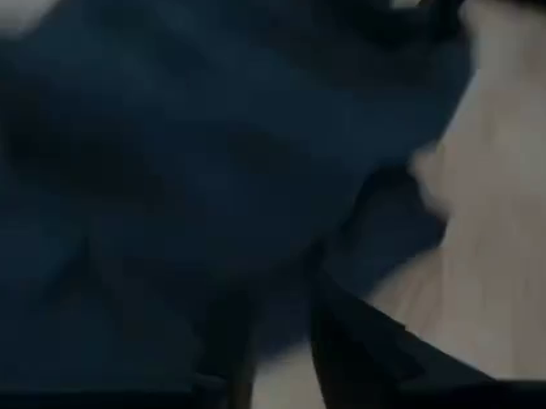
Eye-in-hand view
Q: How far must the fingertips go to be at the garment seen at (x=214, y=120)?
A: Something like 19.1 centimetres.
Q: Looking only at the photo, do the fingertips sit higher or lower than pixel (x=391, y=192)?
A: In the photo, the fingertips appear lower than pixel (x=391, y=192).
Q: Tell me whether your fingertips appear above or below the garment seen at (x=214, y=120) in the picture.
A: In the picture, the fingertips are below the garment seen at (x=214, y=120).
